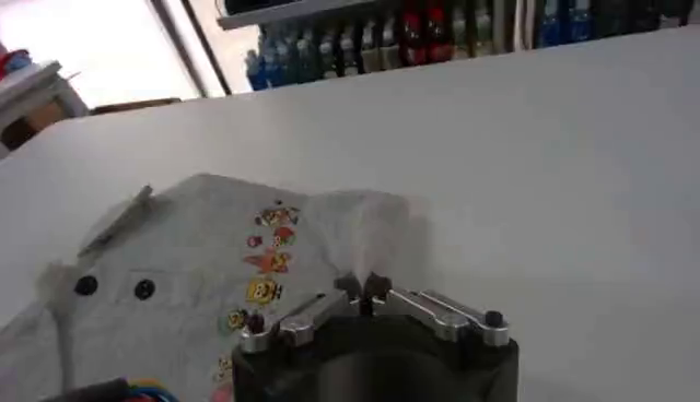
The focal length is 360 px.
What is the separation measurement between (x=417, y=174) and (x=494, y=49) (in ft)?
3.36

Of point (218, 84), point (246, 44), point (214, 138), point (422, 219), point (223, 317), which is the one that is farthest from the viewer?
point (218, 84)

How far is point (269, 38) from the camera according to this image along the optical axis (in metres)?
1.41

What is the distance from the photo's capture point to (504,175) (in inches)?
11.21

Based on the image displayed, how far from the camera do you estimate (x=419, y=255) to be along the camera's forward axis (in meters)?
0.25

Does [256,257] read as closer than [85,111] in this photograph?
Yes

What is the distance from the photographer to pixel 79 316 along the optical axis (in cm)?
27.2

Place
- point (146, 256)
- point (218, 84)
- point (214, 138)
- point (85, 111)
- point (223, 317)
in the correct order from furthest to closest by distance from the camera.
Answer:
point (218, 84)
point (85, 111)
point (214, 138)
point (146, 256)
point (223, 317)

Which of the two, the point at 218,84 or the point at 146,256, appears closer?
the point at 146,256

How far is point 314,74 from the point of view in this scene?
4.202 ft

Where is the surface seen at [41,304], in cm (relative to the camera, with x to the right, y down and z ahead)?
(-25.5, 7.8, 29.1)

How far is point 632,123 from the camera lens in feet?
0.96

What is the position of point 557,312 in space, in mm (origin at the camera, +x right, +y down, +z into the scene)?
(112, 58, 199)

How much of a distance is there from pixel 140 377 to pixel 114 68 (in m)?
2.58

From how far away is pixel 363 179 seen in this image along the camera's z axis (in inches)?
12.57

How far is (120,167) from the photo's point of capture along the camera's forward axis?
1.449ft

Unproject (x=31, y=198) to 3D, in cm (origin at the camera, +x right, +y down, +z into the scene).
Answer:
(-39.6, -1.2, 43.9)

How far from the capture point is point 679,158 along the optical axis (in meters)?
0.26

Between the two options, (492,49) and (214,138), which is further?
(492,49)

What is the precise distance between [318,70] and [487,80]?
38.78 inches

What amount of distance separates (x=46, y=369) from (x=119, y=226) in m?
0.13

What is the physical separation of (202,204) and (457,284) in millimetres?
233

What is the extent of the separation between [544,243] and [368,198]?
12.5 cm
